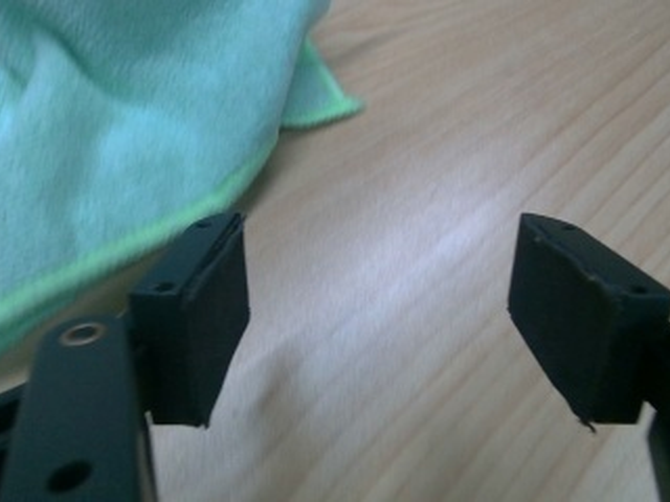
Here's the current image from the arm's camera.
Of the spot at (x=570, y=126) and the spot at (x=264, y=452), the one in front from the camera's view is the spot at (x=264, y=452).
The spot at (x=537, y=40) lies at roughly 202 millimeters from the camera.
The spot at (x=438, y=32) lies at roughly 204 millimeters from the camera.
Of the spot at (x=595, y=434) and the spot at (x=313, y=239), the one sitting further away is the spot at (x=313, y=239).
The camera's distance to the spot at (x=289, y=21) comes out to 159 millimeters.
